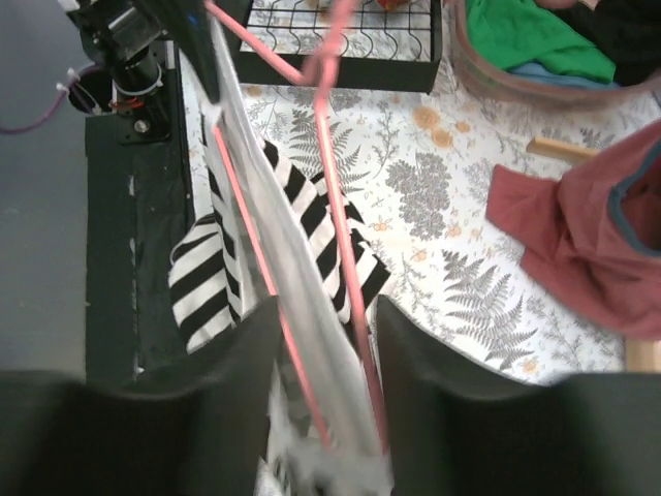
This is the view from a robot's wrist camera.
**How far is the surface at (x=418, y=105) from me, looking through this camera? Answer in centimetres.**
59.0cm

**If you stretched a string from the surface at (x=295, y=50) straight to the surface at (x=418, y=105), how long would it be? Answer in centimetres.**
19.9cm

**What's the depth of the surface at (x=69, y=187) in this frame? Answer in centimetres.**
51.5cm

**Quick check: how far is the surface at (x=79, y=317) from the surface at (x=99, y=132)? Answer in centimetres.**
25.3cm

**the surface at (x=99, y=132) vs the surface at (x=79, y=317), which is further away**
The surface at (x=99, y=132)

